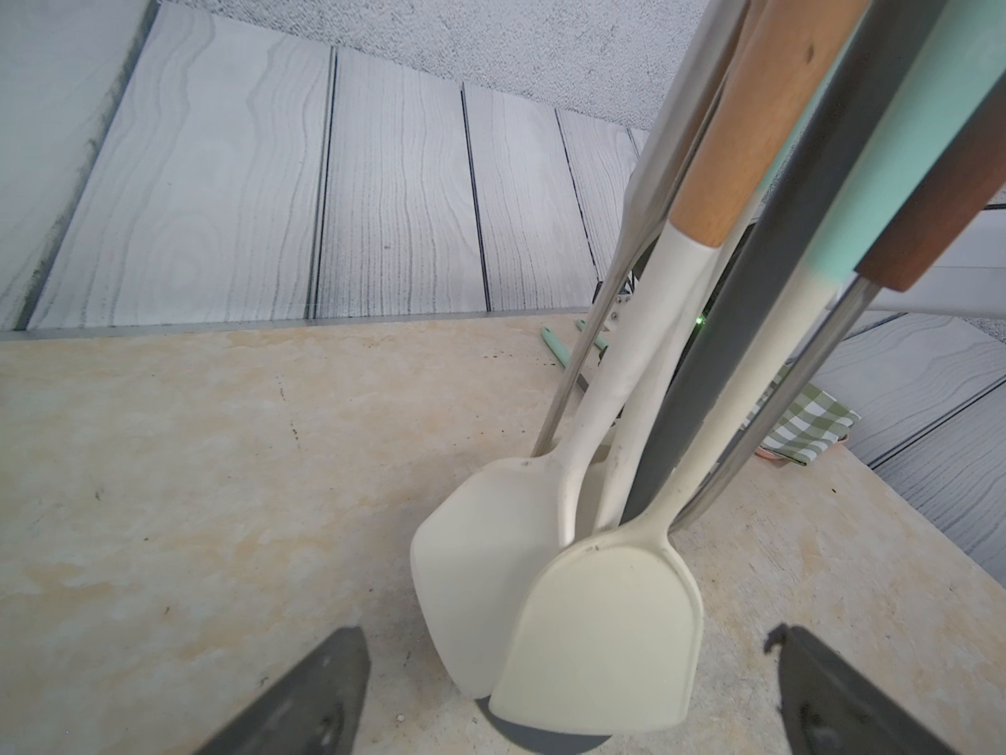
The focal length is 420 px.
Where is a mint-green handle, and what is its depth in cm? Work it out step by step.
Pixel: (981, 33)
Opposite edges: (892, 102), (947, 144)
Size in the image = √((947 - 892)² + (144 - 102)²) = 69 px
Physical size ≈ 1.4 cm
Distance from the camera = focal length · physical size / size in the image = 420 · 1.4 / 69 = 8.5 cm
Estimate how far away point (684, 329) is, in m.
0.128
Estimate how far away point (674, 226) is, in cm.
11.1
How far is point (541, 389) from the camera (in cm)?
51.4
